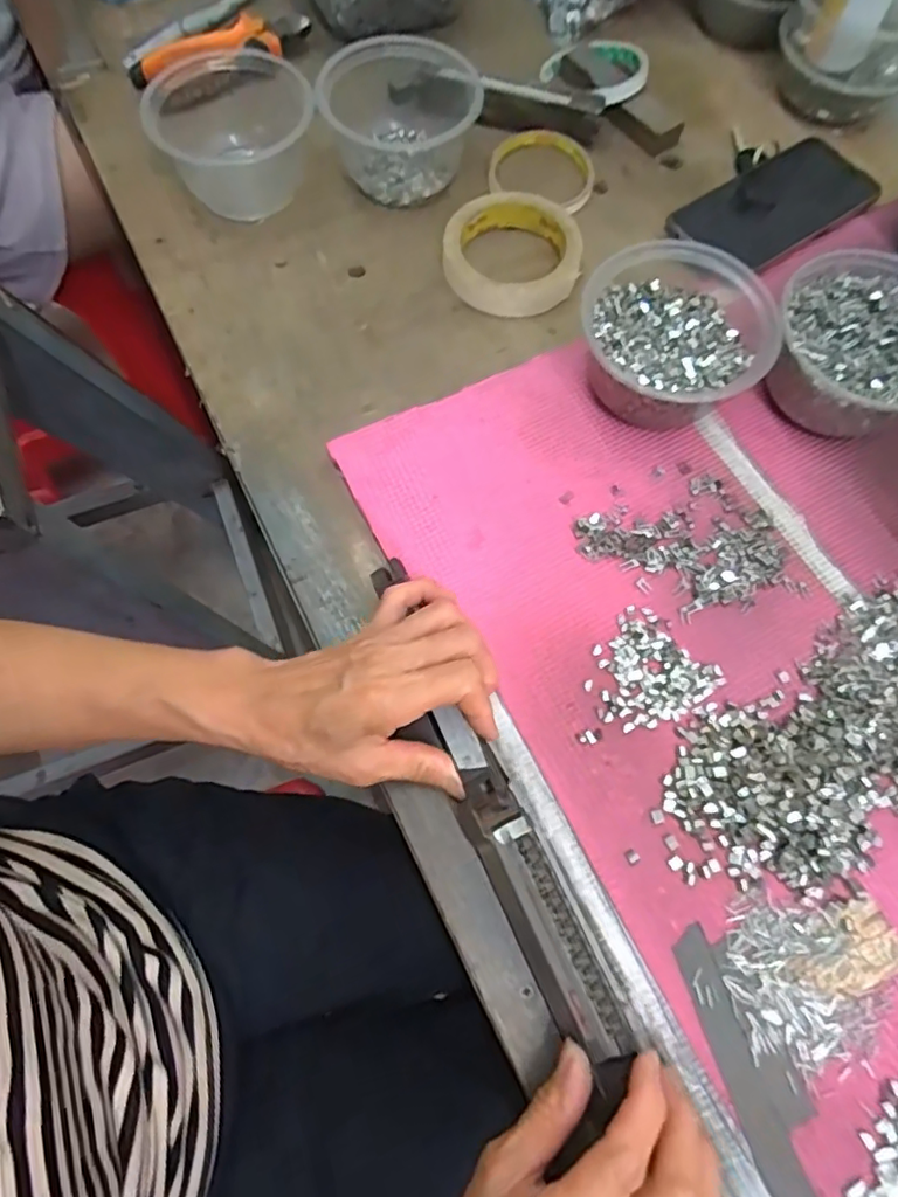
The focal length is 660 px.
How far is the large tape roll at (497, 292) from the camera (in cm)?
47.5
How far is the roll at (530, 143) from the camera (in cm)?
52.7
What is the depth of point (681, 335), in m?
0.386
